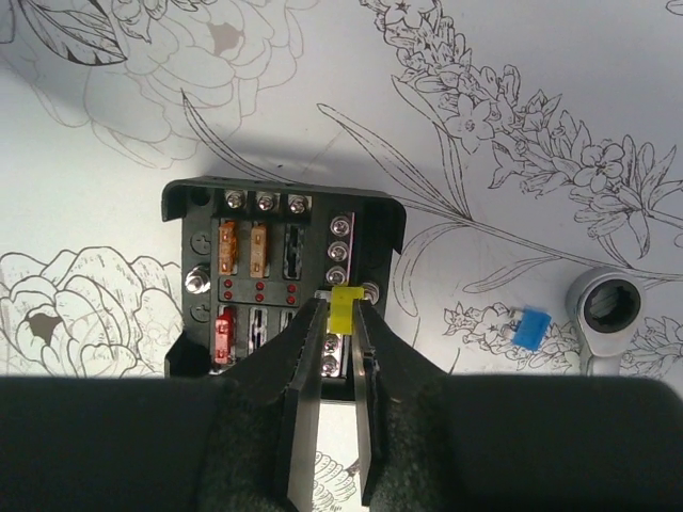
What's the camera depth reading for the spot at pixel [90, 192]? 18.0 centimetres
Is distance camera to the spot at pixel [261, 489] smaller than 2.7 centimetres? No
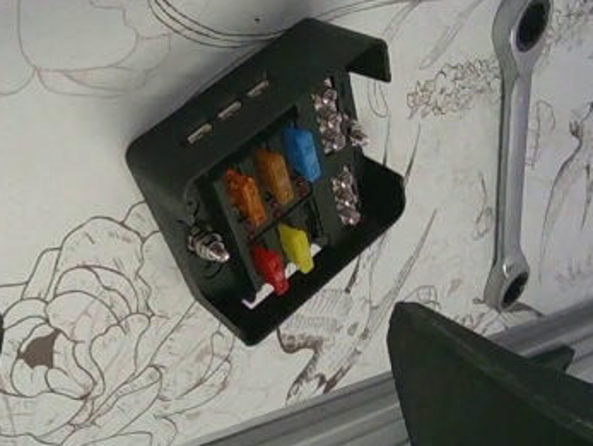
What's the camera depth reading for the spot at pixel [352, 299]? 35.1 centimetres
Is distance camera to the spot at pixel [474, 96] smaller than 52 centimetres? Yes
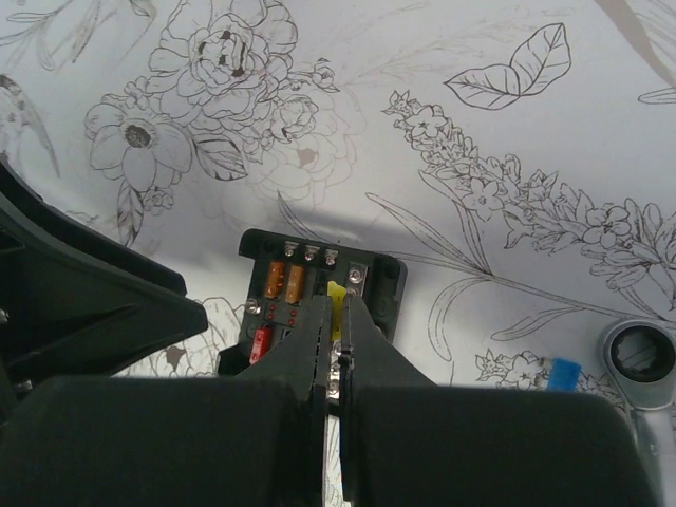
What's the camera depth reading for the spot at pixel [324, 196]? 24.9 centimetres
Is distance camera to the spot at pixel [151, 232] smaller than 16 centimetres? No
